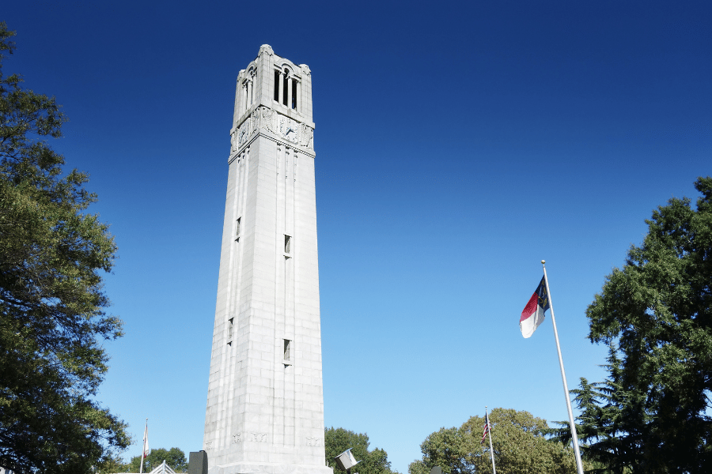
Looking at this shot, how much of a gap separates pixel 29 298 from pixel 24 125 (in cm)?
636

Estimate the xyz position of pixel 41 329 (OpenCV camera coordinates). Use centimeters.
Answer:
(-1158, 342, 1970)

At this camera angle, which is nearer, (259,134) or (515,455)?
(259,134)

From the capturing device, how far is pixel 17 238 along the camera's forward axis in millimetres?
16703

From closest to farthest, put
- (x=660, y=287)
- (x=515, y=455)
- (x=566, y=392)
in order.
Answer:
1. (x=566, y=392)
2. (x=660, y=287)
3. (x=515, y=455)

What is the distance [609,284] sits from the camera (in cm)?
2998

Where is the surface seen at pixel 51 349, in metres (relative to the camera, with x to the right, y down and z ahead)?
(-11.37, 4.21, 20.00)

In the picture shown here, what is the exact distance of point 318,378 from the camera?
33438 millimetres

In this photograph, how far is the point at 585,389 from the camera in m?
41.4

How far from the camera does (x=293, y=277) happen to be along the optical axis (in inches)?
1398

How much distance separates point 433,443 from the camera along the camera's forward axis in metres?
69.9

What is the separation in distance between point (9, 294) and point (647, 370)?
2832 centimetres

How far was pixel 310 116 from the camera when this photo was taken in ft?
141

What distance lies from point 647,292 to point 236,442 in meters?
22.9

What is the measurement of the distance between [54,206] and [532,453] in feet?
176

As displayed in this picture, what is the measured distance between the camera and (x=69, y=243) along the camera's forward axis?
772 inches

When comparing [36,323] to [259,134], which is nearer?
[36,323]

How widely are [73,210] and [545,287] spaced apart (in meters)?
19.8

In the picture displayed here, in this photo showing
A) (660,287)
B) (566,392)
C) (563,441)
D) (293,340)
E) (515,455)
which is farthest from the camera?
(515,455)

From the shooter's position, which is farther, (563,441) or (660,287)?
(563,441)

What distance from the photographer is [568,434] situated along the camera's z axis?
137 ft

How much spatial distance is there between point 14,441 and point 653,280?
1162 inches

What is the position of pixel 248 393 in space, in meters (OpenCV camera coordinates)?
(-6.00, 8.67, 29.70)
